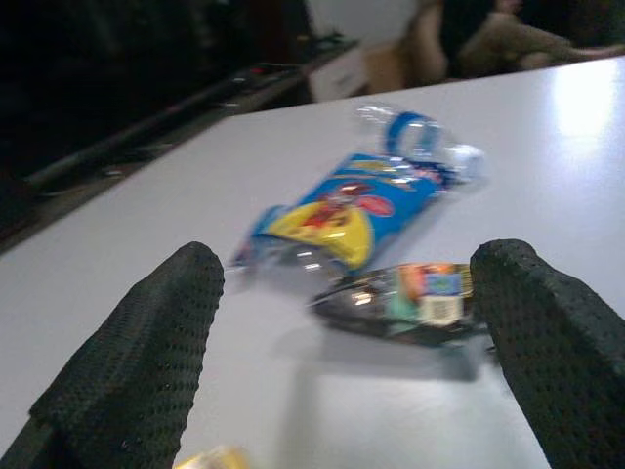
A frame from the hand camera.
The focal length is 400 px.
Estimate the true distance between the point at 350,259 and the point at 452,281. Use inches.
around 2.7 in
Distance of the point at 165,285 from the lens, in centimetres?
around 7.5 cm
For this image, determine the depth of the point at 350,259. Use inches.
around 10.6 in
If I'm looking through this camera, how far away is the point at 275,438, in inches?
around 8.2 in
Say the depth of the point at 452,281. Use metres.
around 0.228 m
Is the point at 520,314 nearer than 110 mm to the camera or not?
yes
